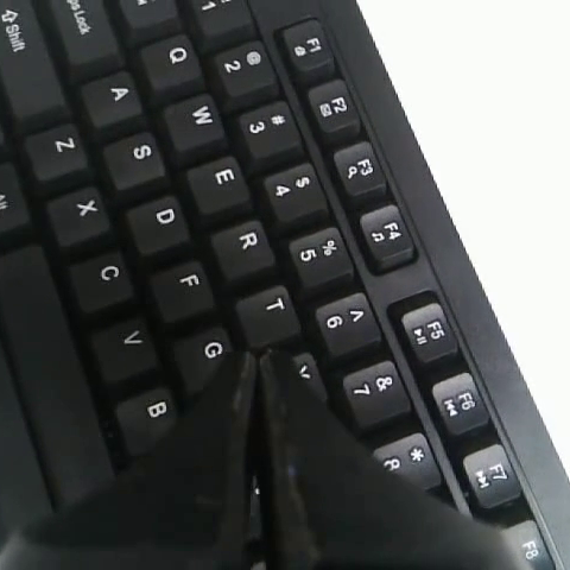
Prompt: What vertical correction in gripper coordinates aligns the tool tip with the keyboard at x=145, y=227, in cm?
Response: up: 2.7 cm

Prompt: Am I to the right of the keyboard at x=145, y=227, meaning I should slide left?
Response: yes

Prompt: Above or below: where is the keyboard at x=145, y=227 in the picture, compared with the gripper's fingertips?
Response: above

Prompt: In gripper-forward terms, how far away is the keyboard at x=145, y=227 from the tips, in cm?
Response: 4.9 cm

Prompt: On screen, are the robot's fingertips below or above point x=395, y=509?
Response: above

